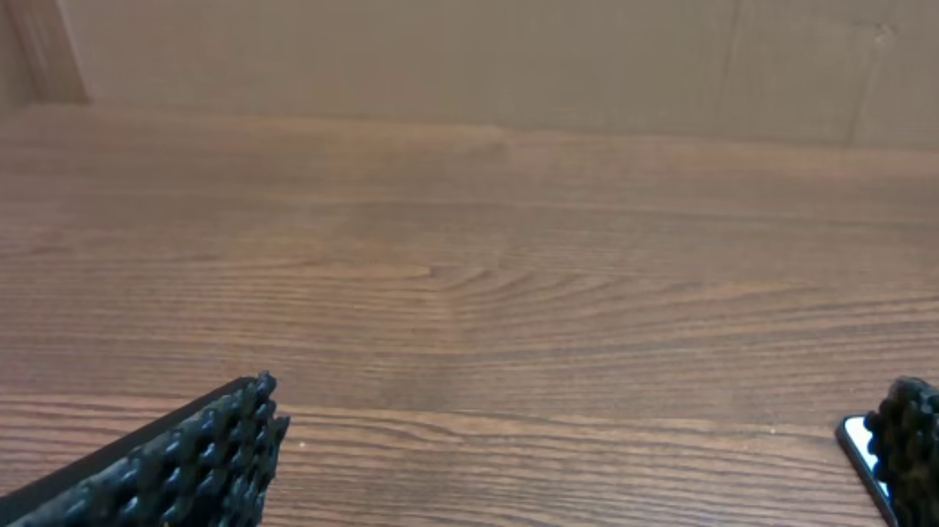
Query: The phone at <855, 435>: left or right of the hand?
Result: Right
Query: Homework: in the wrist camera image, how far above or below the gripper axis is the phone at <855, 435>? A rough figure will do. Don't use digits.
Result: One hundred sixty millimetres down
Query: From the fingertips, how far forward (along the gripper axis) is the phone at <855, 435>? A rough figure will do. Don't use digits.
Result: One hundred forty millimetres
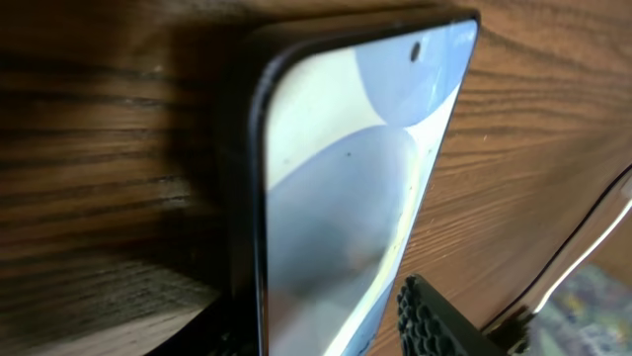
Query: Homework: in the wrist camera image, how far above or below the gripper axis is the phone at <343, 83>? A rough figure will do. Don't use digits.
Result: Sixty-two millimetres up
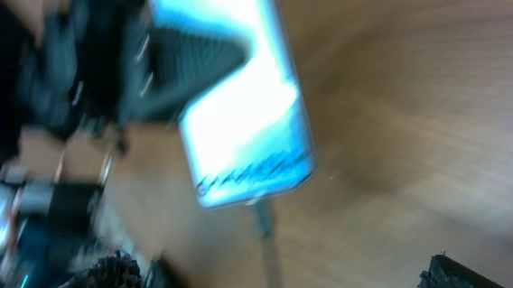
Query: Homework: in the wrist camera image, how far above or below the gripper axis is the phone at <244, 125>? A rough figure will do. Don't use digits.
Result: Nineteen millimetres up
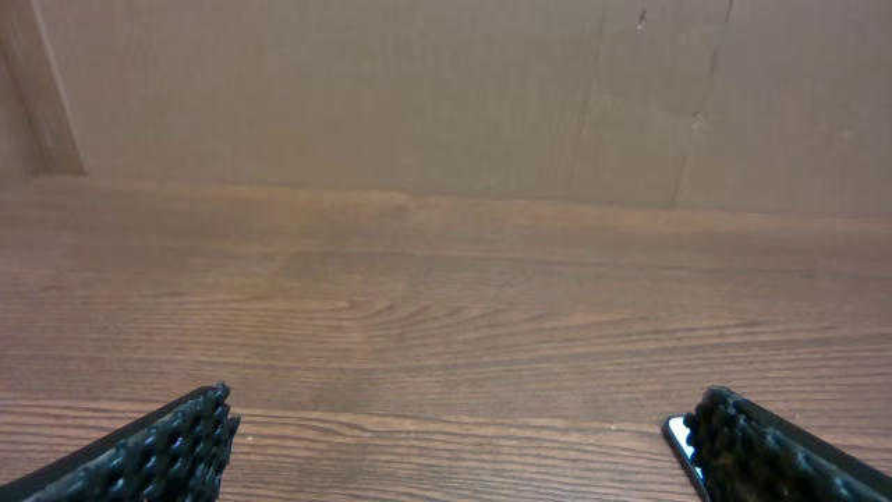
Query: Homework: in the wrist camera image, how far above or below the gripper axis is the phone at <676, 431>? A rough figure will do. Don't use digits.
Result: One hundred sixty millimetres down
